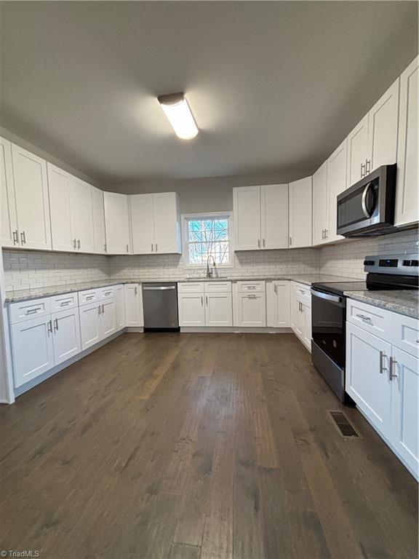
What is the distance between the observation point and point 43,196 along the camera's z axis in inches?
110

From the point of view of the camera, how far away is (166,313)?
4.19 metres

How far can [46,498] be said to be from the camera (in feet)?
4.01

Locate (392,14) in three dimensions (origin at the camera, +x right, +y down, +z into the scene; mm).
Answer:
(1139, -1646, 1483)

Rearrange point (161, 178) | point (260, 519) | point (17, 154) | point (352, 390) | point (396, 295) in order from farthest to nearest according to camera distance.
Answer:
point (161, 178)
point (17, 154)
point (352, 390)
point (396, 295)
point (260, 519)

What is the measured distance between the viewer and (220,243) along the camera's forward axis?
14.9 feet

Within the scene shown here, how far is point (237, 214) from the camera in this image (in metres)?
4.11

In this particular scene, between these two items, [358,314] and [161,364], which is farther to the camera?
[161,364]

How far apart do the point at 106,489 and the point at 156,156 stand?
3610 mm

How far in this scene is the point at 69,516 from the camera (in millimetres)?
1131

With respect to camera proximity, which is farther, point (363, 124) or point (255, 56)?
point (363, 124)

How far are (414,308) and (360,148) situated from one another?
172cm

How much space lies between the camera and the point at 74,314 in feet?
9.71

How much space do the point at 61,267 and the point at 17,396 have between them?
6.03 feet

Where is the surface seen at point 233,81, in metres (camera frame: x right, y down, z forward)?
(0.20, -1.66, 2.00)

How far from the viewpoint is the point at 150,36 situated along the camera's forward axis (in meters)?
1.59

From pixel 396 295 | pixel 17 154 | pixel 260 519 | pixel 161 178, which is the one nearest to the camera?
pixel 260 519

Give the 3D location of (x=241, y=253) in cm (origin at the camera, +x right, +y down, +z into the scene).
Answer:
(59, -48, 445)

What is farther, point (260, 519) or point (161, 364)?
point (161, 364)

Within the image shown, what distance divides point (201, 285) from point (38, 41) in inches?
124

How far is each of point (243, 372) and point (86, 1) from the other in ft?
10.1

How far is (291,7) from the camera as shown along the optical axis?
1.43m

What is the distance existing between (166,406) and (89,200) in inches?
129
